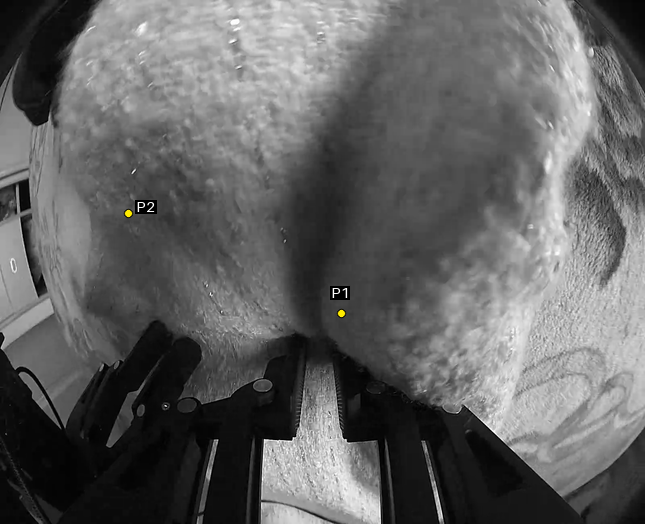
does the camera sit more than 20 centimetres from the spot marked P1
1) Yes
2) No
2
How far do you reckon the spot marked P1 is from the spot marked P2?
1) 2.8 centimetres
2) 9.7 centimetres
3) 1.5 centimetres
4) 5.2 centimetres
2
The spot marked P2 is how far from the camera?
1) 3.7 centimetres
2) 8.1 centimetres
2
